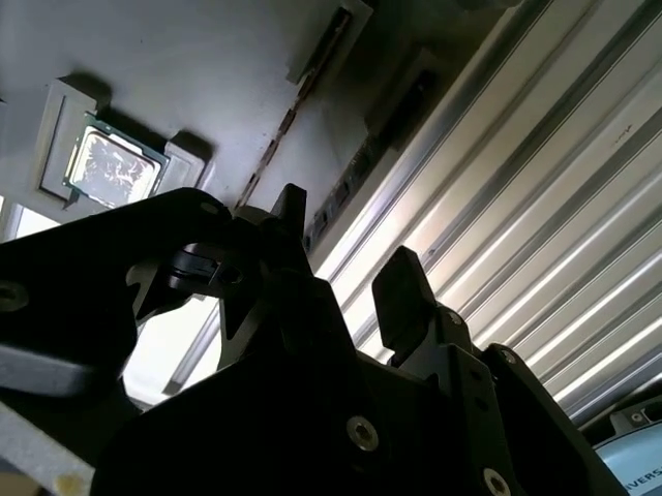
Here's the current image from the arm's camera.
Give the depth of the surface at (550, 354) relative to the camera.
Options: 6.4 inches | 9.9 inches
9.9 inches
Which one is less deep in the scene, the surface at (514, 222) or the surface at (239, 83)?
Options: the surface at (514, 222) | the surface at (239, 83)
the surface at (239, 83)
distance camera the surface at (100, 39)
Options: 8.9 inches | 4.5 inches | 6.3 inches | 3.2 inches
6.3 inches
depth check: the surface at (386, 121) beyond the surface at (550, 190)?
Options: No | Yes
No
So how far is the surface at (249, 156) from the surface at (386, 121)?
Options: 0.7 inches | 1.3 inches | 0.4 inches | 2.5 inches
2.5 inches
Checking: how far is the surface at (249, 156) from my camera right now?
Options: 7.2 inches | 15.4 inches
7.2 inches
what is distance between the surface at (550, 190) and the surface at (239, 83)
Options: 6.1 inches | 12.8 inches
6.1 inches
